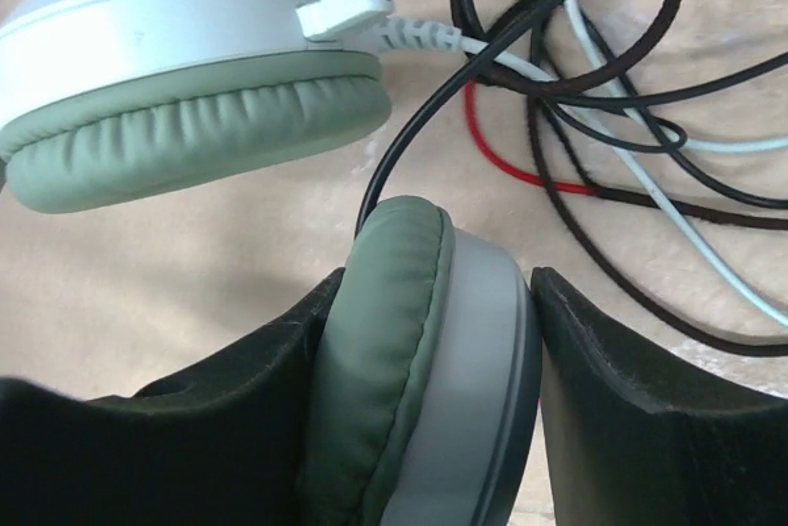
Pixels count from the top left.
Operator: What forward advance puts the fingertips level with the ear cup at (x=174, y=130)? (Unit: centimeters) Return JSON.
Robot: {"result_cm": 0.6}
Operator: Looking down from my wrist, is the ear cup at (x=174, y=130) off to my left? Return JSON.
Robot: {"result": true}
